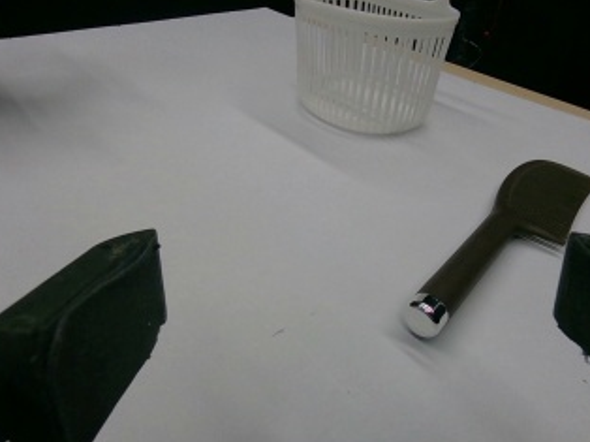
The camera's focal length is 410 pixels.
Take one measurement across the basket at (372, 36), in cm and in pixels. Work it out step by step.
True size ≈ 12.0 cm
Opposite edges: (297, 63), (442, 63)
Size in pixels = 442 − 297 = 145 px
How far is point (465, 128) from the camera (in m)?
0.37
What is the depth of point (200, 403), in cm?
16.1
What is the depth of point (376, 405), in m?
0.17
